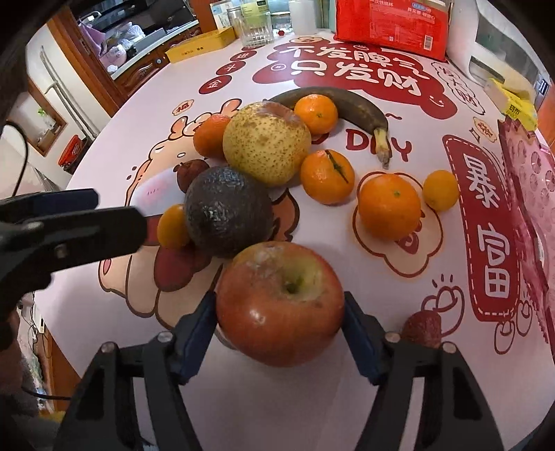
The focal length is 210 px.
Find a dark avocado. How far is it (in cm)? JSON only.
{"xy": [228, 207], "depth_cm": 11.9}
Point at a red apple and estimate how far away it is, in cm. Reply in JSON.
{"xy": [280, 303], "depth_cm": 8.4}
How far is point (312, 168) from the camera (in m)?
0.136
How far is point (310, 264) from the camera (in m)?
0.098
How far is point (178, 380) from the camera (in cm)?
5.5
